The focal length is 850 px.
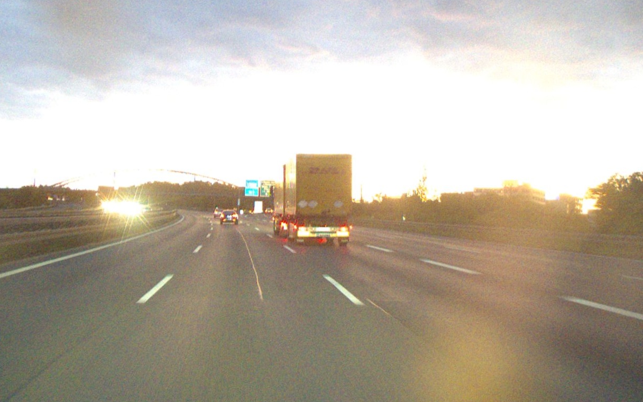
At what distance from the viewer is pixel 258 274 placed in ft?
67.2

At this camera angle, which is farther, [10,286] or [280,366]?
[10,286]

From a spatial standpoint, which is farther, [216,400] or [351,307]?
[351,307]

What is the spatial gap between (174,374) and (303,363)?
1.37 meters

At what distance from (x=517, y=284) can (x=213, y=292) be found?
6.25 metres

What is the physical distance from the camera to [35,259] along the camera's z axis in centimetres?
2568

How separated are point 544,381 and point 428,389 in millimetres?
1152

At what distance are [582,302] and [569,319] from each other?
2.28m

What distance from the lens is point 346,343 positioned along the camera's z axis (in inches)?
394

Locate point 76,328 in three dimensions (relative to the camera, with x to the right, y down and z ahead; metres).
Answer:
(-3.23, 1.61, 11.08)

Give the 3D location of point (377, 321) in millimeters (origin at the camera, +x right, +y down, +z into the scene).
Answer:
(768, 1607, 11973)

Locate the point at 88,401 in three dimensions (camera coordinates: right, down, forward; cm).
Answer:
(-188, 154, 675)

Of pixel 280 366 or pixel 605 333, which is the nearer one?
pixel 280 366

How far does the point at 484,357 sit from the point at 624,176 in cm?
4028

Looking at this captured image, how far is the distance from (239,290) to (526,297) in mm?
5328

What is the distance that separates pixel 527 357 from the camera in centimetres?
911

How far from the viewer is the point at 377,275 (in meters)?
20.1

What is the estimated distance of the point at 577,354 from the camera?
370 inches

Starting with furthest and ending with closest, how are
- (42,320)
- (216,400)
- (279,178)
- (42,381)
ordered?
(279,178) → (42,320) → (42,381) → (216,400)

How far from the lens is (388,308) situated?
13704 millimetres

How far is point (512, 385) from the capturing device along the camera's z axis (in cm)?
764

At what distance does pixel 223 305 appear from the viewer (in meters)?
13.9

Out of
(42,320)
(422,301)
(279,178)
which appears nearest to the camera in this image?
(42,320)
